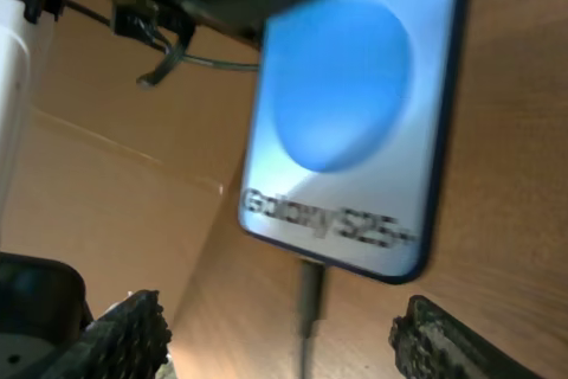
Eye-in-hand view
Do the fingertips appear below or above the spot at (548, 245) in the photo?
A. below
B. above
A
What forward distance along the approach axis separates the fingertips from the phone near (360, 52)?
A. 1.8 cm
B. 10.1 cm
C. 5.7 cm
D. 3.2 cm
C
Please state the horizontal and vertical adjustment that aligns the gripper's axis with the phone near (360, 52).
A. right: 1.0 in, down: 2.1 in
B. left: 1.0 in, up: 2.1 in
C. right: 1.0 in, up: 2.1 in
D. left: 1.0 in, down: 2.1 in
C
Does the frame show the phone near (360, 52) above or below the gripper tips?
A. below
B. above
B
